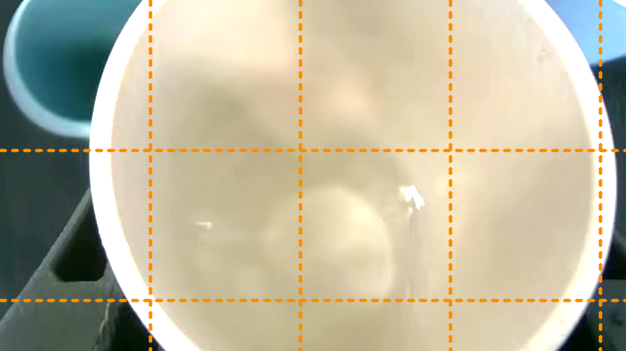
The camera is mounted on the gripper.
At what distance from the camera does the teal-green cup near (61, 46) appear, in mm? 218 mm.
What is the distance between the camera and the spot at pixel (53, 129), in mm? 186 mm from the camera.
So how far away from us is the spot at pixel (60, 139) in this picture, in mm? It's roughly 292 mm from the lens.
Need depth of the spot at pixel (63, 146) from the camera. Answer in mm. Maybe 292 mm.
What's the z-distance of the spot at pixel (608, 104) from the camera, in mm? It's 270 mm away.
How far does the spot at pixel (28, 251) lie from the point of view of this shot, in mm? About 286 mm.
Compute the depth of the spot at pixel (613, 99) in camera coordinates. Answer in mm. Depth: 270 mm.
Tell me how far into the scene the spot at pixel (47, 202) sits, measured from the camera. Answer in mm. It's roughly 289 mm from the lens.
